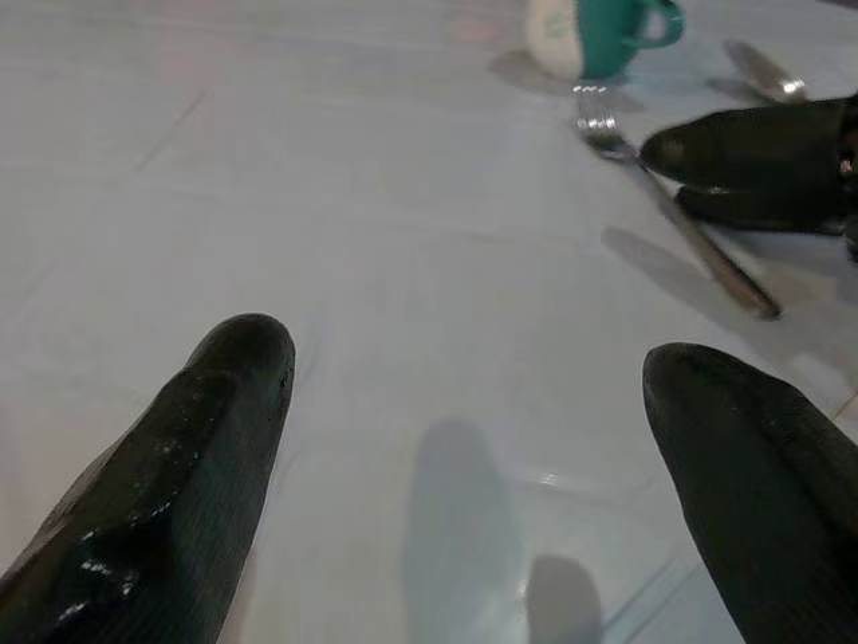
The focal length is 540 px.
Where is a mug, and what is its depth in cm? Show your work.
Pixel: (605, 35)
Edge pixels: (526, 40), (676, 40)
Size in pixels = 676 - 526 = 150 px
Actual size ~ 9.1 cm
Distance = focal length * actual size / size in pixels = 540 * 9.1 / 150 = 32.8 cm
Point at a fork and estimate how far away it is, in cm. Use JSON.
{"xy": [672, 213], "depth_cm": 24.9}
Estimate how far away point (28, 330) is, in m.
0.190
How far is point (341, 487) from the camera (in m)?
0.150
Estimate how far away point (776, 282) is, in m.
0.218
